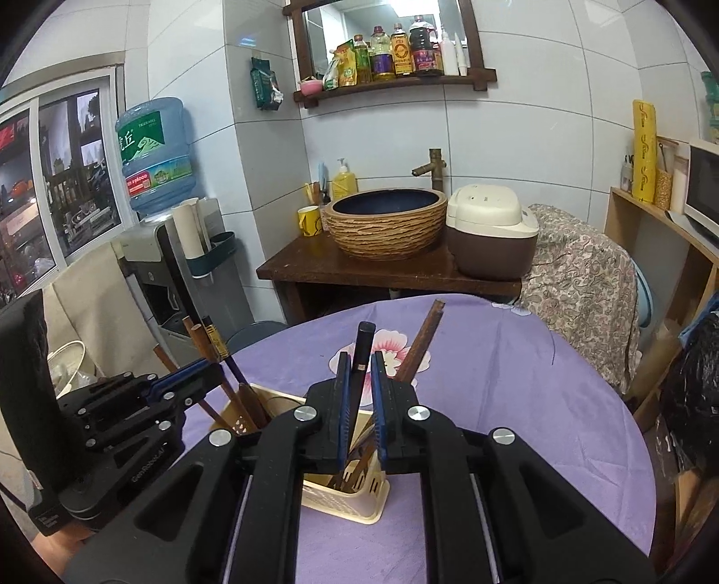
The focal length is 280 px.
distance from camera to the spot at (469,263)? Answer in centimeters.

About 61.6 cm from the camera.

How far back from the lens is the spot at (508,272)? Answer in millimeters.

Maybe 588 mm.

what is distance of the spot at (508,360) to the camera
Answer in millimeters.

It's roughly 390 mm from the lens.

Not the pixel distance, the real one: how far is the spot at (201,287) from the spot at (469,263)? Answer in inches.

I get 32.4 in.

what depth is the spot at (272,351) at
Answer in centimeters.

Its depth is about 49.5 cm.

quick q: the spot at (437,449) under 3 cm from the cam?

no

